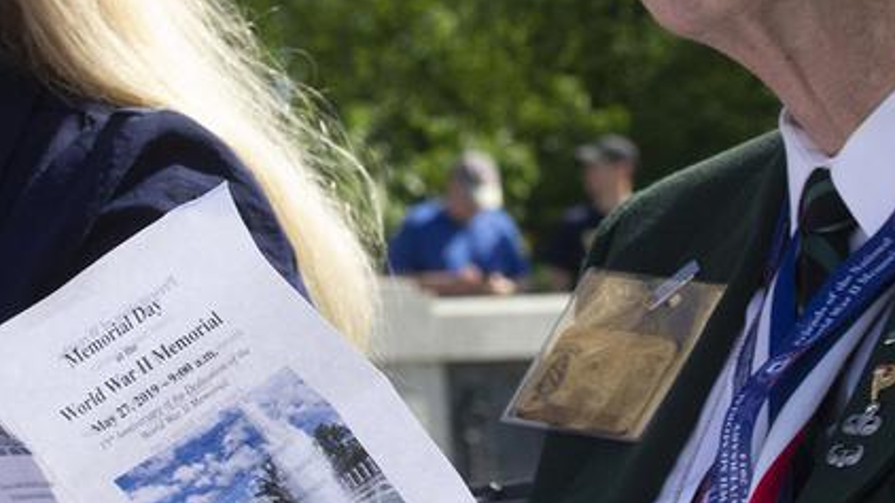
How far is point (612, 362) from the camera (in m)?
3.09
